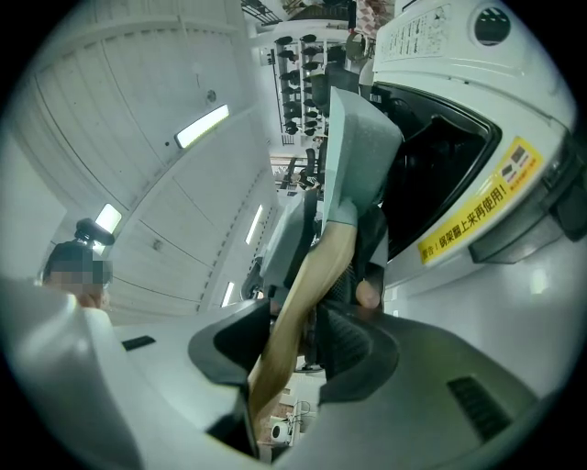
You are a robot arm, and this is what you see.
**what is distance of pixel <204, 173> to the camera
Report lengths in meters. A rough figure will do. Just the number.**
2.0

**Which of these two is further from the camera: pixel <207, 247>, pixel <251, 195>?**
pixel <251, 195>

**Depth comparison between pixel <185, 209> and pixel <200, 227>: which is farther?**
pixel <200, 227>

**Guess how far pixel <192, 249> is from the lens. Report lengths in meters. A rough figure will do. Just the number.**
2.0

**So is pixel <183, 274> further from the camera than 4 m, would you say? Yes or no?**
no

